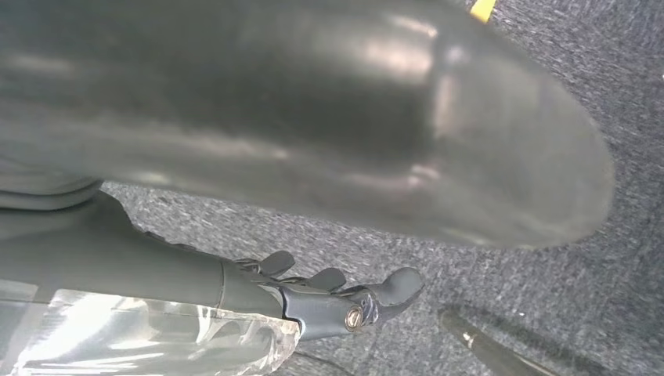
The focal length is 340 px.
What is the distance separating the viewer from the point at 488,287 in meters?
0.71

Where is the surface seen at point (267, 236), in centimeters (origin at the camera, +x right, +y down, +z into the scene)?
(-13.6, 9.7, 72.5)

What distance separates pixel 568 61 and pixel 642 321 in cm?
58.2

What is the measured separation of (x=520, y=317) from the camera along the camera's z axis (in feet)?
2.29

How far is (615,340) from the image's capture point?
0.69 meters

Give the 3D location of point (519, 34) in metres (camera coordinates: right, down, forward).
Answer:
(0.438, -0.366, 0.774)

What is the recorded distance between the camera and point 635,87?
0.75m

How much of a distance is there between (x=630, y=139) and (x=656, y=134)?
0.187 ft

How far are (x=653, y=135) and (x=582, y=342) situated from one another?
1.578 feet

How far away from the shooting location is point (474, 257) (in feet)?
2.35

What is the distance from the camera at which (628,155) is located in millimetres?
737

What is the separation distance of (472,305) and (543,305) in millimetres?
149

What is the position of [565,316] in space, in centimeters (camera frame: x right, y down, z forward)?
(49.2, 26.1, 69.8)

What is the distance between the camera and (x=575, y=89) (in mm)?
758

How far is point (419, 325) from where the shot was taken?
70.2cm

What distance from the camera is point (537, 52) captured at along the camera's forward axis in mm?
769

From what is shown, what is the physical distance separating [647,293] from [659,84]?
0.47 meters

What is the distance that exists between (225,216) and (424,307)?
466 mm
